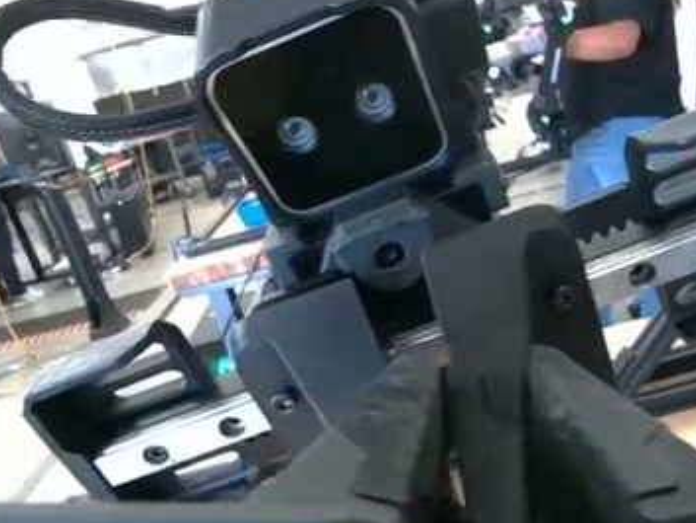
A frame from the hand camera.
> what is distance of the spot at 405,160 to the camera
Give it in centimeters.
About 13.9 cm.
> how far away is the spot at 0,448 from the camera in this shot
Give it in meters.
About 3.161 m.
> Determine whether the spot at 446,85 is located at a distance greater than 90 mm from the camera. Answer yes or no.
Yes.
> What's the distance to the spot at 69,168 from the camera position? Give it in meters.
About 5.150 m.
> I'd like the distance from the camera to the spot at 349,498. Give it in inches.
About 2.4 in.
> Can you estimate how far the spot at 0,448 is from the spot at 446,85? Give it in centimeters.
About 355.8 cm.
